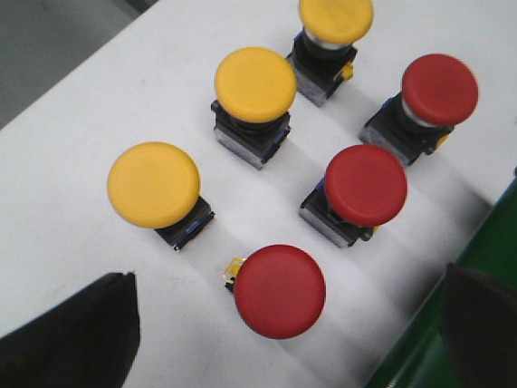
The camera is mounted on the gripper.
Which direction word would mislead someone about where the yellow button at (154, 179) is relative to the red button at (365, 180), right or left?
Right.
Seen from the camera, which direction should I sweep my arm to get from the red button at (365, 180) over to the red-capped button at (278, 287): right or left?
Left.
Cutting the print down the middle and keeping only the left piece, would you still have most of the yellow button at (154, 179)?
Yes.
